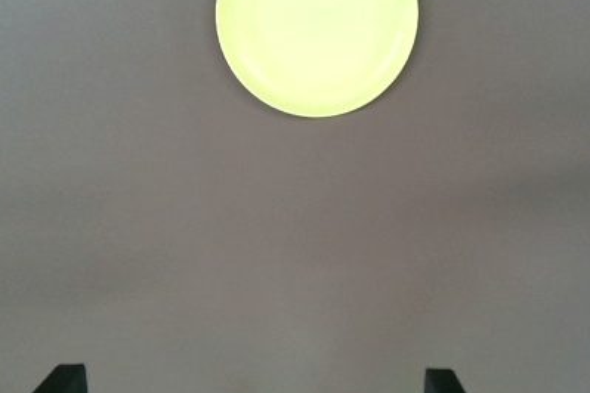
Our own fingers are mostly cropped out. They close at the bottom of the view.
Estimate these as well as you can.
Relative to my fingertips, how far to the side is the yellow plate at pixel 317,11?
right 31 mm
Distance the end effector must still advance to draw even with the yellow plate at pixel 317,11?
392 mm
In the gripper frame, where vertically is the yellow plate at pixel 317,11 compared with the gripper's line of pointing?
up 169 mm
